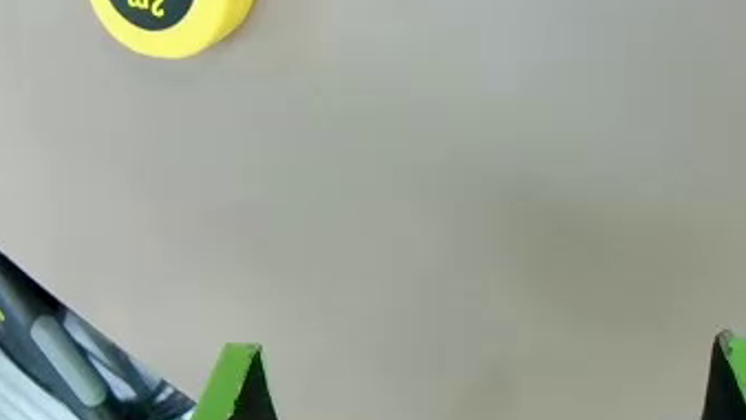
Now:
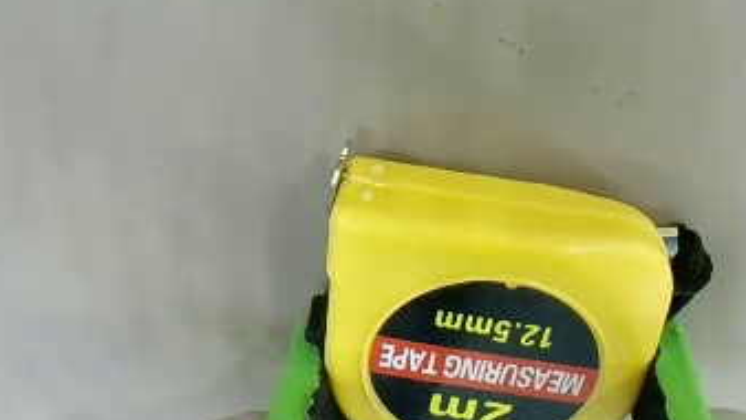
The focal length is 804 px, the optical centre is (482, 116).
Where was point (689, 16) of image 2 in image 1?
out of view
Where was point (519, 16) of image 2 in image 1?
out of view
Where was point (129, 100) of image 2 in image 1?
out of view
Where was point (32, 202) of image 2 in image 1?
out of view
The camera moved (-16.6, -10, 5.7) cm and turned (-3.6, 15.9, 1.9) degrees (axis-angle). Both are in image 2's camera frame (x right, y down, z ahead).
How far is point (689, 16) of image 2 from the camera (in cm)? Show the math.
In image 1: out of view, so can't triangulate
Depth by eye ~ 13.2 cm
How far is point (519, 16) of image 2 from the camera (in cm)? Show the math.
In image 1: out of view, so can't triangulate
Depth by eye ~ 13.1 cm
